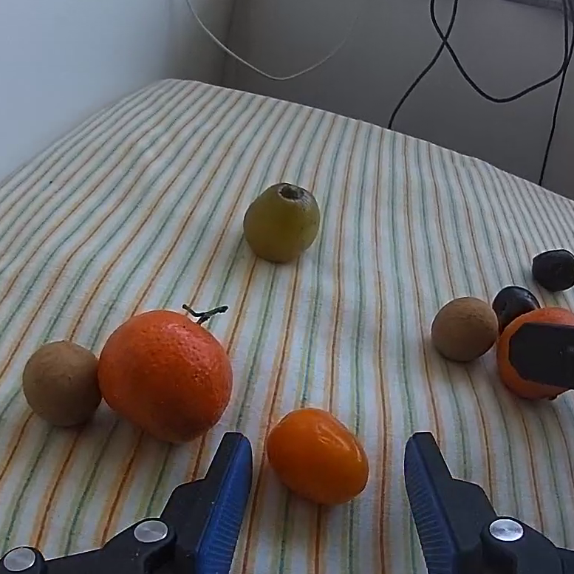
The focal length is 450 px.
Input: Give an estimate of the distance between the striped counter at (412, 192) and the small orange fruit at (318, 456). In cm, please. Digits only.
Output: 19.9
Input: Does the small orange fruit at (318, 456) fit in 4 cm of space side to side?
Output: Yes.
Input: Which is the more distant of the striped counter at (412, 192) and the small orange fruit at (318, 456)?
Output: striped counter
